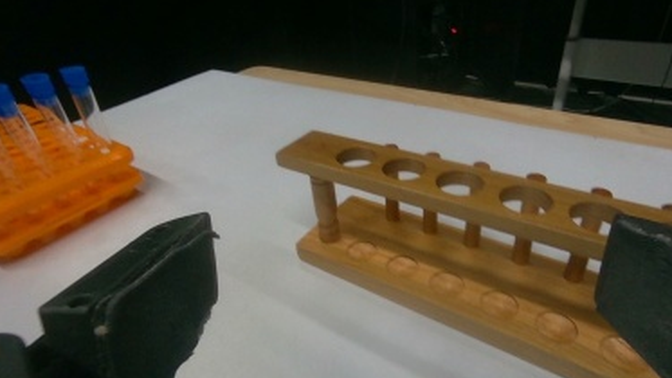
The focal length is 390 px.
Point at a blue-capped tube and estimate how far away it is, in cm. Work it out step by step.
Position in the image: (72, 72)
Opposite edges: (71, 68), (108, 150)
Size in the image = sqrt((108 - 71)^2 + (150 - 68)^2) = 90 px
Physical size: about 7.0 cm
Depth = focal length * physical size / size in the image = 390 * 7.0 / 90 = 30.3 cm
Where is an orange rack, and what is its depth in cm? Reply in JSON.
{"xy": [58, 200], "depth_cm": 30.9}
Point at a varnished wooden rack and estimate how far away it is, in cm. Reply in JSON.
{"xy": [510, 294], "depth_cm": 21.8}
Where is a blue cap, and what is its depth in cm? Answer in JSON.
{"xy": [4, 110], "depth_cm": 26.8}
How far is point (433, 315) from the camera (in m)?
0.225
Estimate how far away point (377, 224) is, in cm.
27.7
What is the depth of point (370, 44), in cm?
157.4
